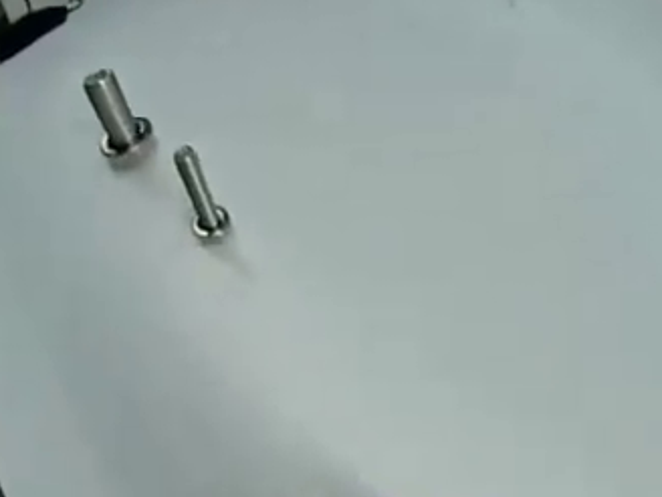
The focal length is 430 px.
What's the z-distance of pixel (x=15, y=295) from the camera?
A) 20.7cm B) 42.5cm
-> A) 20.7cm
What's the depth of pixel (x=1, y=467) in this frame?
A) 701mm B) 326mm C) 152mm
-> C) 152mm
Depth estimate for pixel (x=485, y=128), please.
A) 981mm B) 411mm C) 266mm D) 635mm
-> C) 266mm
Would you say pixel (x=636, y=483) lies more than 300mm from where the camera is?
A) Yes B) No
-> B) No
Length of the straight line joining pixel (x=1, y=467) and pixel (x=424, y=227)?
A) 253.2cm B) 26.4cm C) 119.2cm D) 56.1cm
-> B) 26.4cm
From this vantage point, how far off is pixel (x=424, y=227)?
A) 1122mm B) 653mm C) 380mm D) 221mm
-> D) 221mm
